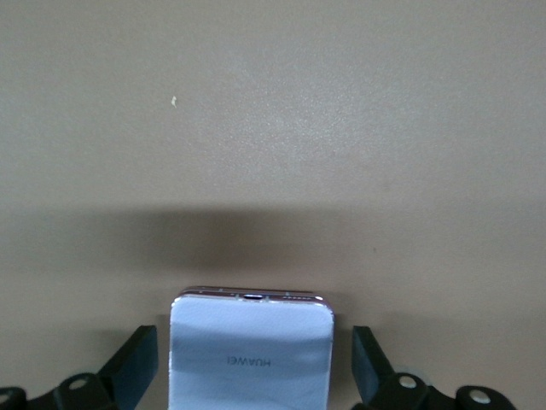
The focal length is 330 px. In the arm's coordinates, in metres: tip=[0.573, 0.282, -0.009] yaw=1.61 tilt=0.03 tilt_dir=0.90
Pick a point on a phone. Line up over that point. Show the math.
Phone: at (251, 348)
Where the gripper would land: (254, 333)
Error right in the picture: about -0.001 m
Error up in the picture: about 0.001 m
Picture right, in the arm's axes = (cos(yaw), sin(yaw)) = (cos(1.61), sin(1.61)) = (-0.039, 0.999)
Picture up, in the arm's axes = (-sin(yaw), cos(yaw)) = (-0.999, -0.039)
Move = error right * picture right + error up * picture up = -0.001 * (-0.039, 0.999) + 0.001 * (-0.999, -0.039) = (-0.001, -0.001) m
Goal = tip + move = (0.573, 0.282) + (-0.001, -0.001) = (0.572, 0.281) m
Distance to move = sqrt((-0.001)^2 + (-0.001)^2) = 0.001 m
Lined up already (within 0.02 m)? 0.001 < 0.02, so yes
